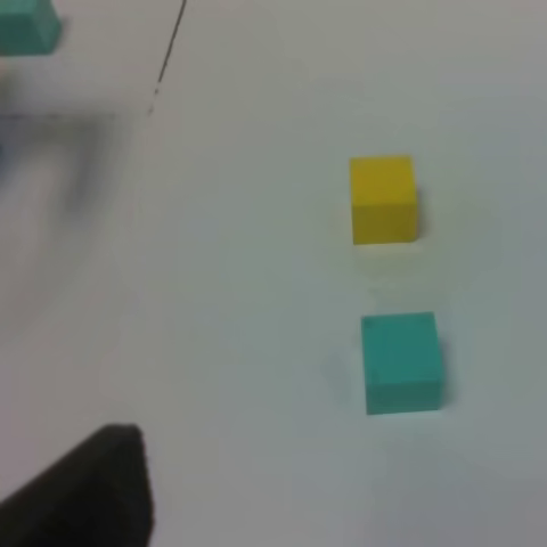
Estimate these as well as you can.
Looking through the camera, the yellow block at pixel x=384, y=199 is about 40.9 centimetres away.
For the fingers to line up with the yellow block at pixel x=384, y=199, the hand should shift 1.7 centimetres right.
